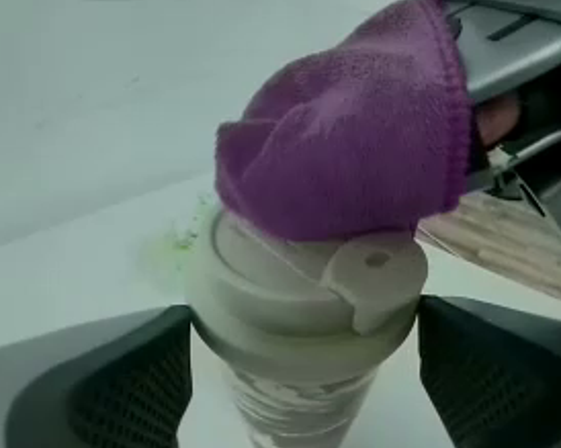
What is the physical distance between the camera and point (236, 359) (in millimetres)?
107

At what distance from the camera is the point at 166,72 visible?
44.6cm

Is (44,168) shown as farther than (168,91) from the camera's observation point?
No

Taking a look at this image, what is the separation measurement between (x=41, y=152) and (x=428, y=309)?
0.489m

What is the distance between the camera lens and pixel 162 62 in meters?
0.432

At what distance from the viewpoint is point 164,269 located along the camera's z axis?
0.351 m

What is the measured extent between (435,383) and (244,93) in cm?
56.8

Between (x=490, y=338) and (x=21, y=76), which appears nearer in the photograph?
(x=490, y=338)

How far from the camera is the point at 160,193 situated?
1.618 feet

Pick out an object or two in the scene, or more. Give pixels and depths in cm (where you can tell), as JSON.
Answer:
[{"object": "drink container", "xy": [301, 363], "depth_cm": 10.1}, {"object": "purple knitted cloth", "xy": [344, 144]}]

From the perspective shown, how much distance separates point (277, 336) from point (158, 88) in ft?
1.540

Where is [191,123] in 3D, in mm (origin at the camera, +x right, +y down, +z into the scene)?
(-160, -173, 516)

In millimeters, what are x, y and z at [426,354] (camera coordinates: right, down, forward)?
(55, 53, 112)

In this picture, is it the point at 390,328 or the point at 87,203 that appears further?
the point at 87,203

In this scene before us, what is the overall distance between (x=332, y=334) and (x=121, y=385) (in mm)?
65

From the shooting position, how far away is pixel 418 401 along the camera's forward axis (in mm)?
241

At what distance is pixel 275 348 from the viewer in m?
0.103

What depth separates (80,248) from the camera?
37.2 cm
